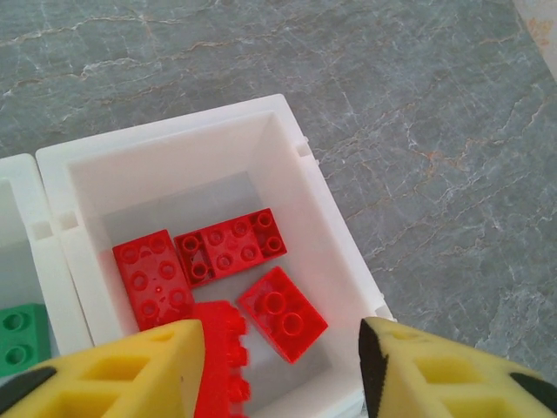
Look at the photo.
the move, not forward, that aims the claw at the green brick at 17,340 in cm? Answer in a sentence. In the wrist camera view, aligning the jaws with the green brick at 17,340 takes a move of 13 cm to the left and 6 cm down.
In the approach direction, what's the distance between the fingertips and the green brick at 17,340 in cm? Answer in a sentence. In the pointing direction, the distance still to close between the jaws and the green brick at 17,340 is 5 cm.
